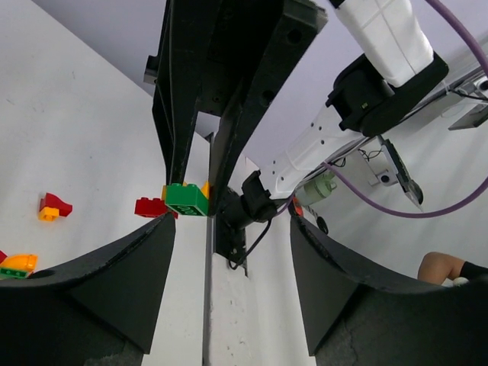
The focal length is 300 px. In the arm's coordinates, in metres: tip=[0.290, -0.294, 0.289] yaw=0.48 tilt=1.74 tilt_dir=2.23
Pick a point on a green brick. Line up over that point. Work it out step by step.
Green brick: pixel (187, 198)
Going straight down, the gripper lands: below the picture
Error right in the picture ≈ -0.018 m
Error up in the picture ≈ 0.013 m
Picture right, in the arm's axes = (cos(yaw), sin(yaw)) = (cos(0.48), sin(0.48)) = (0.887, 0.462)
Picture up, in the arm's axes = (-sin(yaw), cos(yaw)) = (-0.462, 0.887)
Move = error right × picture right + error up × picture up = -0.018 × (0.887, 0.462) + 0.013 × (-0.462, 0.887) = (-0.022, 0.003) m
New position = tip + move = (0.290, -0.294) + (-0.022, 0.003) = (0.268, -0.291) m
Distance to move = √((-0.022)² + 0.003²) = 0.022 m
Lined up before moving (within 0.02 m)? 0.022 ≥ 0.02, so no
